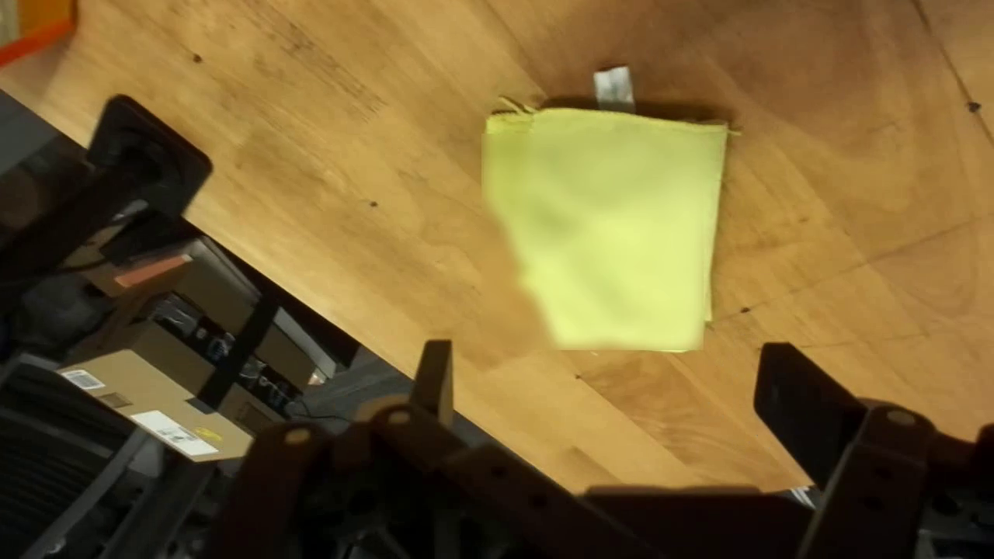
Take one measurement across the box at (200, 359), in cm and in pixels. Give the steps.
True span ≈ 31.0 cm
Edges: (143, 426), (249, 303)
Span in pixels = √((249 - 143)² + (426 - 303)²) = 162 px
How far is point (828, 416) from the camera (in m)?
0.13
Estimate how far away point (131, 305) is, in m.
1.07
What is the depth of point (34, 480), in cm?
169.7
